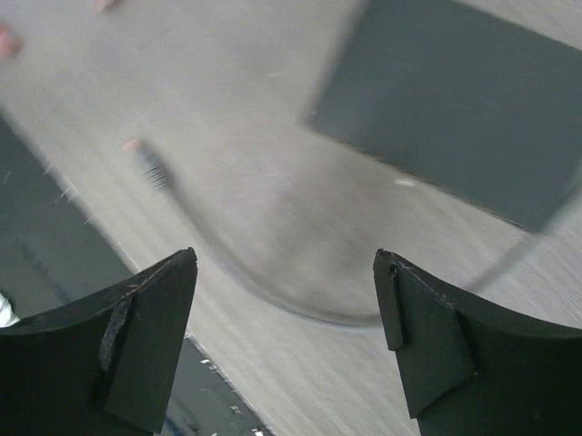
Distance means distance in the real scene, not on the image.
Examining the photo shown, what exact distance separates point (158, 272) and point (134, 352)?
0.028 metres

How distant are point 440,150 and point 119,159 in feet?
0.734

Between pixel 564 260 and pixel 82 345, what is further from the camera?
pixel 564 260

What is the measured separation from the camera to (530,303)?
0.751ft

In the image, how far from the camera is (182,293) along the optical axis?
0.133 m

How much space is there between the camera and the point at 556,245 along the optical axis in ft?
0.736

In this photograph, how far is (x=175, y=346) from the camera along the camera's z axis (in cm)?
12.6

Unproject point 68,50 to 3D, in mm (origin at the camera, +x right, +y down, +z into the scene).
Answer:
(-169, -126, 266)

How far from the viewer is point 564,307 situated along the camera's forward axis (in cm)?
22.6

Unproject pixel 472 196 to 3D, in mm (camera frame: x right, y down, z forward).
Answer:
(105, -12, 207)

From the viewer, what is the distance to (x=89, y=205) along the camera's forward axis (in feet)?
0.890

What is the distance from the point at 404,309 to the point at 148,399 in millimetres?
84

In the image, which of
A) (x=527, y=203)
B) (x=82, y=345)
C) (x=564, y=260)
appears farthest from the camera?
(x=564, y=260)

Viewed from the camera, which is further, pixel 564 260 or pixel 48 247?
pixel 48 247

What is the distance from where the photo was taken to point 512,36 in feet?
0.648

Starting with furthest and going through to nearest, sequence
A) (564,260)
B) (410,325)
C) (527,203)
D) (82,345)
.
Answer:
1. (564,260)
2. (527,203)
3. (410,325)
4. (82,345)

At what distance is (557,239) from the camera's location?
224 millimetres

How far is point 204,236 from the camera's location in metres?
0.259

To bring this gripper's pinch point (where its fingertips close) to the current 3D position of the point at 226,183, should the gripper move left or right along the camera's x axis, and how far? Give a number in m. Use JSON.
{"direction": "left", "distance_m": 0.044}

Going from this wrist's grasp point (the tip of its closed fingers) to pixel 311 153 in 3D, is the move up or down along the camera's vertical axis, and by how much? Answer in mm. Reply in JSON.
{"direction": "up", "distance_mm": 61}

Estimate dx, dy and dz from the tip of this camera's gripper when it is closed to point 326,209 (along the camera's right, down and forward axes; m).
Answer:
(0.026, -0.024, 0.095)

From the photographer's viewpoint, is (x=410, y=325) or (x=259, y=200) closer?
(x=410, y=325)

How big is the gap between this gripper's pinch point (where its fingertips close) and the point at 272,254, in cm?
10.4

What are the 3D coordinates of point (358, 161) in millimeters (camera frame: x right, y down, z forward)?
(45, -38, 239)

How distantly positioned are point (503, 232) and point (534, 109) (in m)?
0.077

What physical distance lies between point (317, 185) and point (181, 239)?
0.107m

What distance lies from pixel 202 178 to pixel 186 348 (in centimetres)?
12.8
